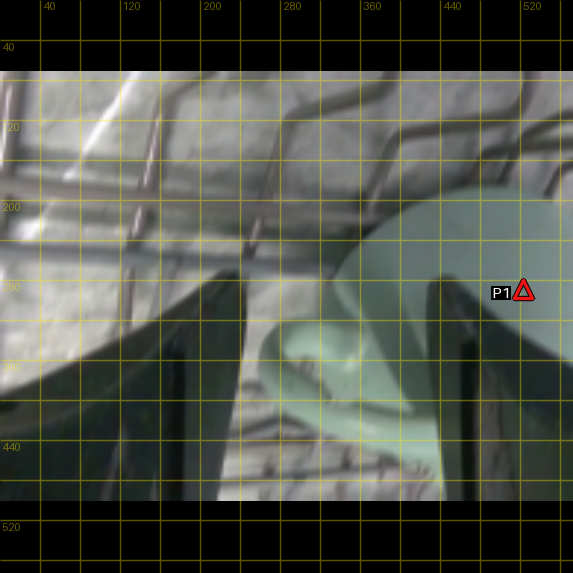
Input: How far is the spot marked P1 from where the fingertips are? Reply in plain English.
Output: Distance from the fingertips to the spot marked P1: 1.5 inches.
